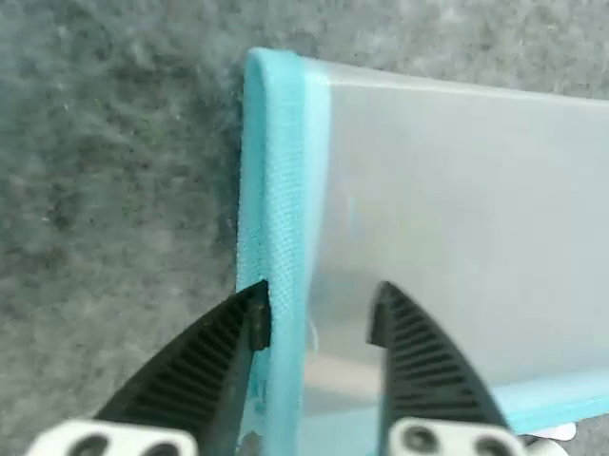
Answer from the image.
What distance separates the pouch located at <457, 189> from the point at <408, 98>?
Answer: ~39 mm
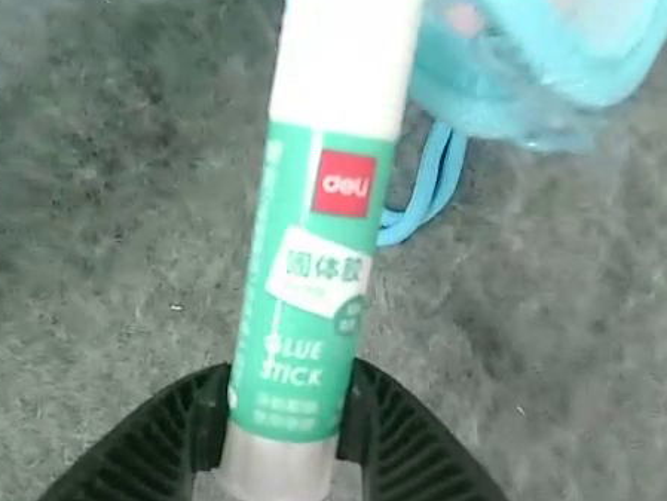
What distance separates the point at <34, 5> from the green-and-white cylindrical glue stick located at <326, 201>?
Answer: ~138 mm
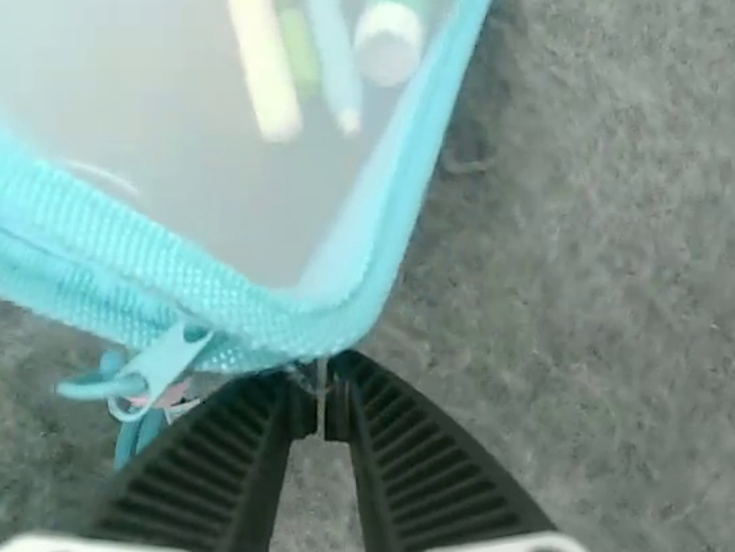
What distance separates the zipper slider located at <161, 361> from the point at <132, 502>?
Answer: ~26 mm
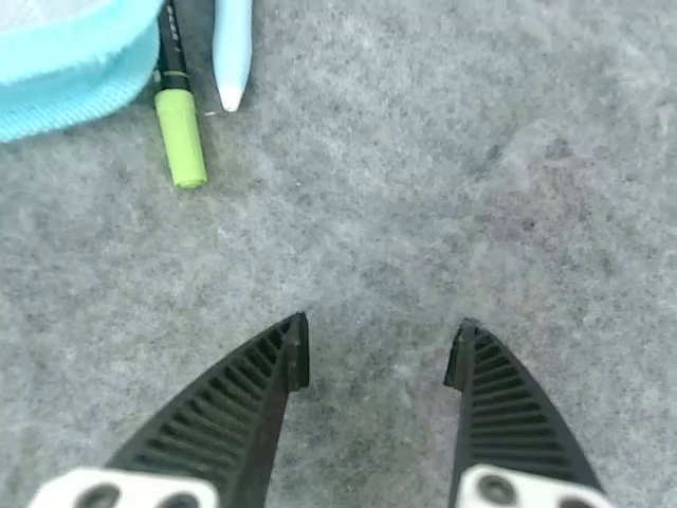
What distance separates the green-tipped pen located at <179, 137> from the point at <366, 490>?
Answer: ~110 mm
